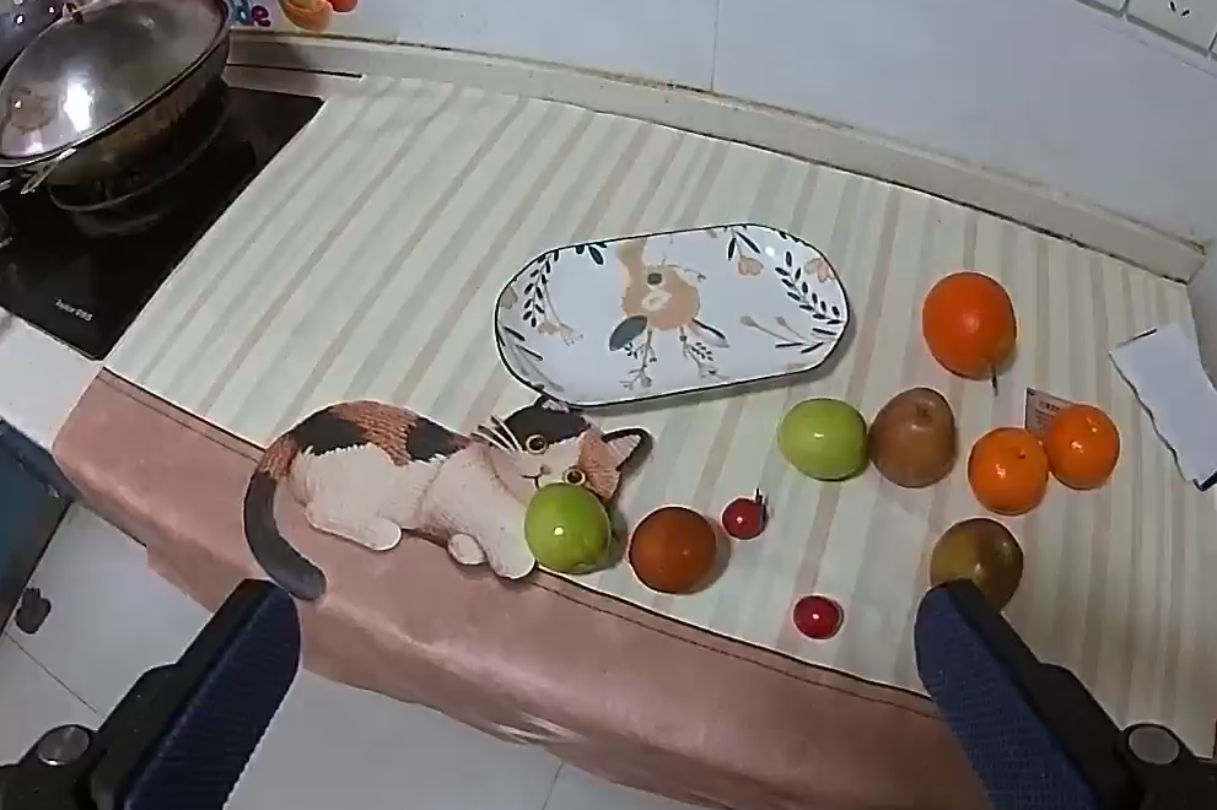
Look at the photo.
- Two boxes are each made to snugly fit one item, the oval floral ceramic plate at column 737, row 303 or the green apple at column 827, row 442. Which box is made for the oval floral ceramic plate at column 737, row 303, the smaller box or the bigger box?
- The bigger box
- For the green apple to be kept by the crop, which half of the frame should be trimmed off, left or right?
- Left
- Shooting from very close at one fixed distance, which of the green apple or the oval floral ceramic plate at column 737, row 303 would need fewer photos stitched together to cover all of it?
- The green apple
